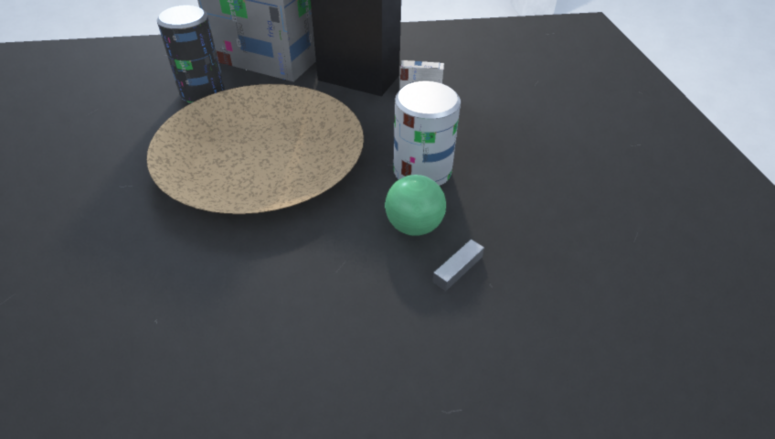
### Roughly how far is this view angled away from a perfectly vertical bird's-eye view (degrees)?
45 degrees.

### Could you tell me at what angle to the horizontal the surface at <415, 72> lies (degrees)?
89 degrees.

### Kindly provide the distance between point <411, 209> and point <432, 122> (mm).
103mm.

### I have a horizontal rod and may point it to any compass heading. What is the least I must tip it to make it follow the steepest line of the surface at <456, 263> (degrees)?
1 degree.

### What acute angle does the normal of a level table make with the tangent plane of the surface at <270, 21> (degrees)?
0 degrees.

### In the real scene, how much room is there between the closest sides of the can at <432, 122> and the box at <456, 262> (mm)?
102mm.

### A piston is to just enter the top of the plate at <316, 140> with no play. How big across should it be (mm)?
263mm.

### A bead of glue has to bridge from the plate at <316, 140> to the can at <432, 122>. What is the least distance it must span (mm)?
41mm.

